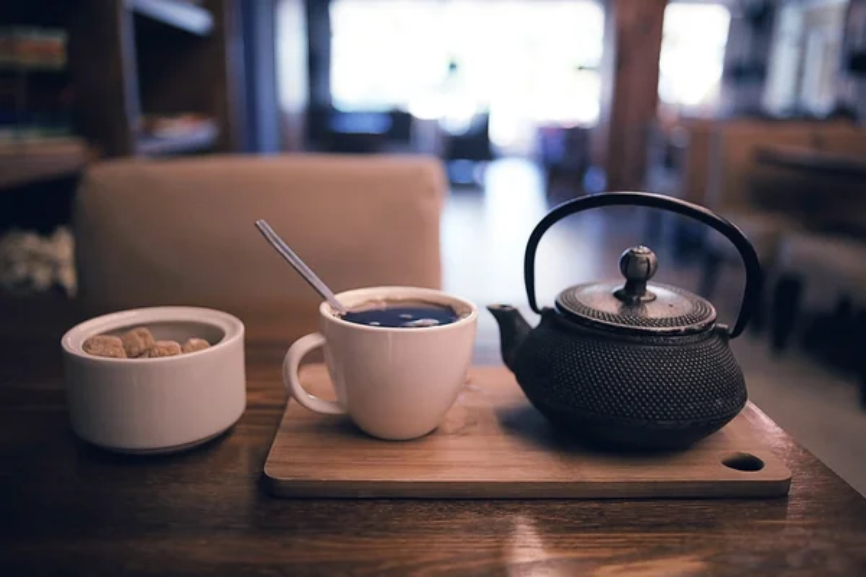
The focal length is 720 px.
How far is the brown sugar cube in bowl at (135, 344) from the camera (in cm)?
58.8
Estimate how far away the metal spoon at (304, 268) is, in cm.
60.2
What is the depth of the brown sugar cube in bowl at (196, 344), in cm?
59.8
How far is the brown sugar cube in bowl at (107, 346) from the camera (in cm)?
57.3
